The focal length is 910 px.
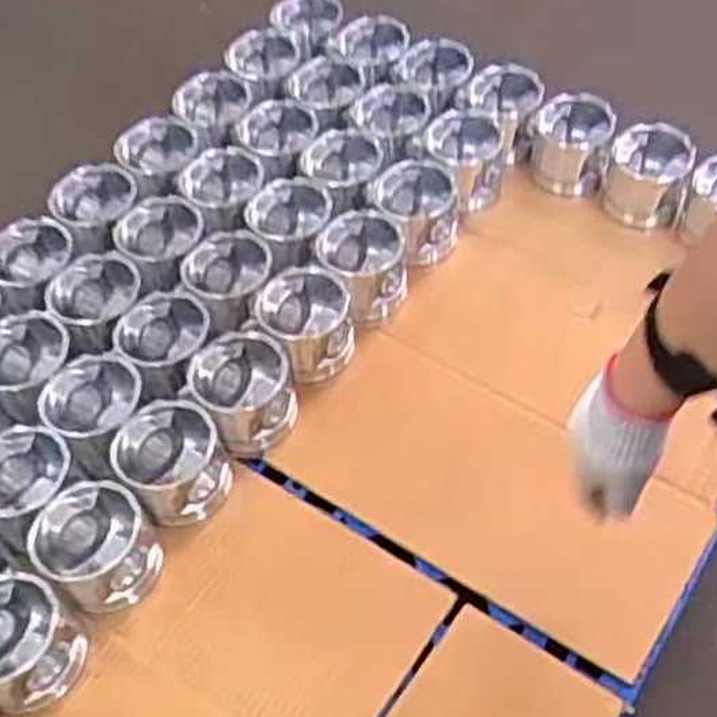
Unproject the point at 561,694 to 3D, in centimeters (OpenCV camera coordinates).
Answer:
(17.4, 28.7, 75.6)

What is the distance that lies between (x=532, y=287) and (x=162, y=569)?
0.51 metres

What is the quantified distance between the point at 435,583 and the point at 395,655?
0.07 meters

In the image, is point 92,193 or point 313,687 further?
point 92,193

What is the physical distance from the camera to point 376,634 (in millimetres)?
808

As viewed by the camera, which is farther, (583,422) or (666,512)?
(666,512)

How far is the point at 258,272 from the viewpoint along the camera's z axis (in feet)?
3.30

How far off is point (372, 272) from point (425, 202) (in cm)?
14.2

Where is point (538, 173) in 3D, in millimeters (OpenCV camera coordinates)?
(224, -229, 1130)

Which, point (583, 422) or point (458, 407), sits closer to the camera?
point (583, 422)

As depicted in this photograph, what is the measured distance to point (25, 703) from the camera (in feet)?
2.47

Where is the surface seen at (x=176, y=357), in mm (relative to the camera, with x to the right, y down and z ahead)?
(-180, -1, 921)

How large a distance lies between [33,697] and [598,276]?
2.351ft

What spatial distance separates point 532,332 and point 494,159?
219mm

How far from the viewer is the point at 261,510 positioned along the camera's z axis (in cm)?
87.5

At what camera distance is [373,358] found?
99.3cm

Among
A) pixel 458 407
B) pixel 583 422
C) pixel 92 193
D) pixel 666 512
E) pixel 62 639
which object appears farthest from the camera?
pixel 92 193

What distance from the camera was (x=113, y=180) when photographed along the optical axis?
1067 mm

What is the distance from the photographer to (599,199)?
1089 mm

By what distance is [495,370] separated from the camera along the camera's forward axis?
3.216ft

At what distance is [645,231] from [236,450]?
1.768 ft

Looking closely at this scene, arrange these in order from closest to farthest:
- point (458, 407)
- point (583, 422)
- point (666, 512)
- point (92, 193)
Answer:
1. point (583, 422)
2. point (666, 512)
3. point (458, 407)
4. point (92, 193)

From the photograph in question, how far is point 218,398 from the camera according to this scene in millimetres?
917
